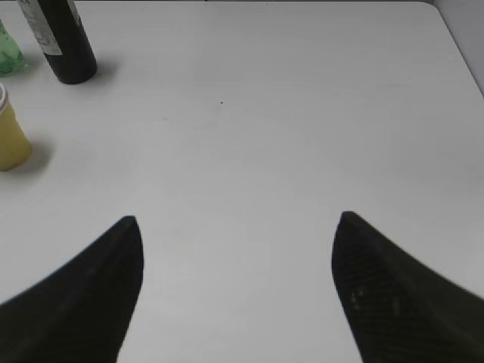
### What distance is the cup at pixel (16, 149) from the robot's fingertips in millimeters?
390

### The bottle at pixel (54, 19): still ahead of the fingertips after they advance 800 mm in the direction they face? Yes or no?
no

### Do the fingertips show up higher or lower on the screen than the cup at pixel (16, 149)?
lower

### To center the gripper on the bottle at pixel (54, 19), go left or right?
left

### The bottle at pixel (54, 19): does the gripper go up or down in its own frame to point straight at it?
up

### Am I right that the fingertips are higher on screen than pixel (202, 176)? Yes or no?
no

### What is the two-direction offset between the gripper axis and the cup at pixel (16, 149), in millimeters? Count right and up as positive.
[-243, -80]

